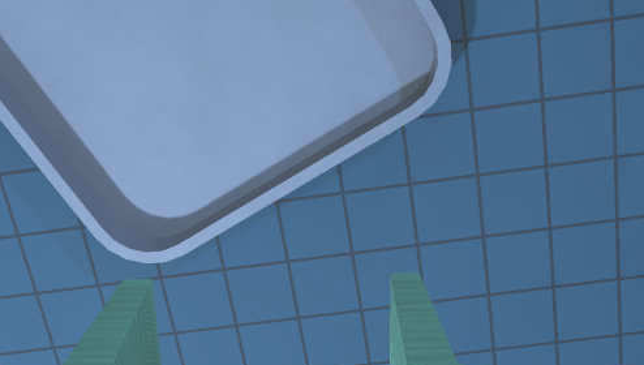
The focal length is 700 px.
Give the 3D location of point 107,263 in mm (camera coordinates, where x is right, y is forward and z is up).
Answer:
(-108, 362, -41)

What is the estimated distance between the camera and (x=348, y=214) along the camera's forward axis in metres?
0.347

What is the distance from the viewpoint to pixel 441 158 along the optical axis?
335 mm

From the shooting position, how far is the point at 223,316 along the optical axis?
1.213ft

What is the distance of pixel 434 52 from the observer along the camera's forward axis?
1.014ft

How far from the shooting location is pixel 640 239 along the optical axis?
0.345m

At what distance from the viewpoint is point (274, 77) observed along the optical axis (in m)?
0.321

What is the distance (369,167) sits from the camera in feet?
1.108

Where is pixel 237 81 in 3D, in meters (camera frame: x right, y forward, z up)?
(-0.038, 0.322, 0.046)

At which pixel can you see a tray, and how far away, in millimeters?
(162, 16), 313 millimeters

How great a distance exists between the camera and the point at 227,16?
0.312 metres
